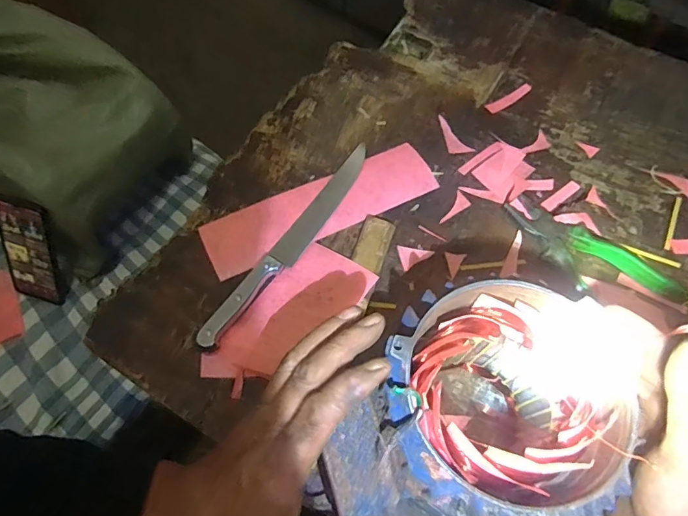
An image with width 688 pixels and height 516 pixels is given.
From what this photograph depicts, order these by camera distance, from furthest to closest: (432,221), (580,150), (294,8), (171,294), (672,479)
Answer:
(294,8)
(580,150)
(432,221)
(171,294)
(672,479)

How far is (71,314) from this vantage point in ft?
2.143

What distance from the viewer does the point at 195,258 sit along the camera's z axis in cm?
48.0

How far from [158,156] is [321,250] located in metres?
0.380

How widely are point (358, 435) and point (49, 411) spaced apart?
51.2 centimetres

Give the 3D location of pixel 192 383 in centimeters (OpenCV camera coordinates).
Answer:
(-14.4, 11.9, 42.2)

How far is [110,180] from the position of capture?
2.023ft

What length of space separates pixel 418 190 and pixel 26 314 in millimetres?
589

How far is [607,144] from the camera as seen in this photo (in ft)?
1.879

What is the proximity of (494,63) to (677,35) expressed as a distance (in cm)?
76.8

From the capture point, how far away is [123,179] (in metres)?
0.647

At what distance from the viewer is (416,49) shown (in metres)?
0.653

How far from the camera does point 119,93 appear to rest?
631 millimetres

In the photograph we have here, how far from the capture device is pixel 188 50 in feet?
4.617

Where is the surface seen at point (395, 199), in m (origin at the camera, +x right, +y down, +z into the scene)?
(0.059, -0.066, 0.523)

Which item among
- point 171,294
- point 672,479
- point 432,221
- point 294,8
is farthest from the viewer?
point 294,8

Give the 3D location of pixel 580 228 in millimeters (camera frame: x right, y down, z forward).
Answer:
(255, -31, 499)

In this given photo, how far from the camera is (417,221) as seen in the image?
1.688 feet

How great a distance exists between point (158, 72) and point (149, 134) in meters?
0.859

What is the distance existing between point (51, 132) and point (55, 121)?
2.3 cm

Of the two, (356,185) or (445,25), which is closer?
(356,185)

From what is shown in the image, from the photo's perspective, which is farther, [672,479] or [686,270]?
[686,270]

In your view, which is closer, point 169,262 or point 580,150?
point 169,262
